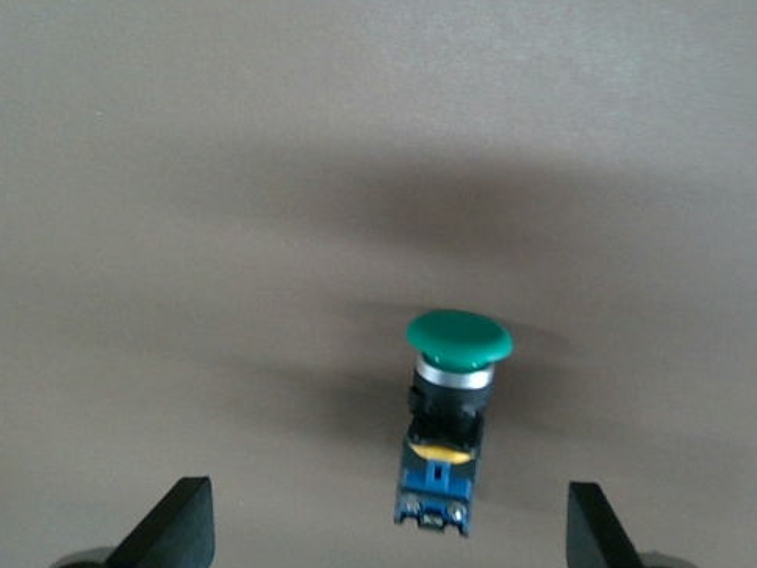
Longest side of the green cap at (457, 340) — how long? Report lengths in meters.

0.037

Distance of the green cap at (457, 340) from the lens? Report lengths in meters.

0.214

